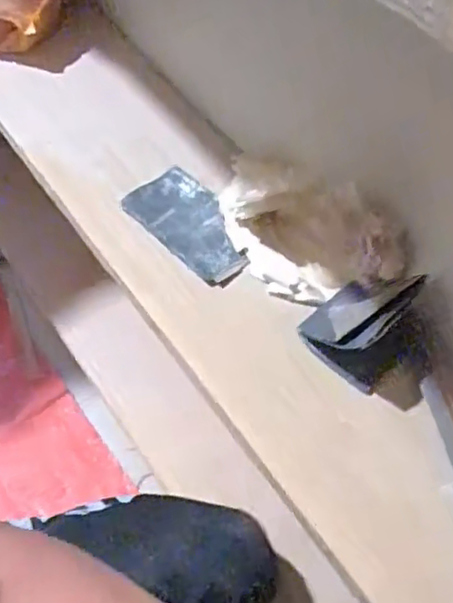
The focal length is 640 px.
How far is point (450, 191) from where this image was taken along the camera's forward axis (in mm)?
414

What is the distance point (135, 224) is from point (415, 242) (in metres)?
0.221

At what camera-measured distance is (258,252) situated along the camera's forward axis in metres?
0.519

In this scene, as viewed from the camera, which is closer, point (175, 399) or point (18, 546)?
point (18, 546)

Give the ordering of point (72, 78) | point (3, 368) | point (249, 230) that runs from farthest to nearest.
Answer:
point (3, 368) → point (72, 78) → point (249, 230)

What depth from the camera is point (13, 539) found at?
287 millimetres

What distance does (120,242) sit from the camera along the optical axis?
517mm

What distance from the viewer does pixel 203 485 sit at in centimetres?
85.1

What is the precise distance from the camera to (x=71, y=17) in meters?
0.558

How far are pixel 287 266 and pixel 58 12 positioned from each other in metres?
0.303

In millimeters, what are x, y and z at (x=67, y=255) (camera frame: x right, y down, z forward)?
(-223, -64, 886)

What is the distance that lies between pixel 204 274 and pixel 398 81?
223 mm

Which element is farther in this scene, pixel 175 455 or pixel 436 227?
pixel 175 455

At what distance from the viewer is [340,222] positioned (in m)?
0.472

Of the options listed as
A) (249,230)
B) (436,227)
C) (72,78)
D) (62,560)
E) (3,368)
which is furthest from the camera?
(3,368)

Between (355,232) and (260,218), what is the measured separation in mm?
81

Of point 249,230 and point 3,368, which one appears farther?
point 3,368

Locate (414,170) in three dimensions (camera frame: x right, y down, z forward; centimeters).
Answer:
(11.7, -8.2, 40.6)

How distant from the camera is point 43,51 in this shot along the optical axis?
1.949 feet

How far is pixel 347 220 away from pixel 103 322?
19.45 inches

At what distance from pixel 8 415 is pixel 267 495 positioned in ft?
1.319

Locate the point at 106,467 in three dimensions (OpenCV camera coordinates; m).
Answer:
(-0.174, 0.241, 0.920)

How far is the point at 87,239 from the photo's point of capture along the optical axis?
0.527 metres
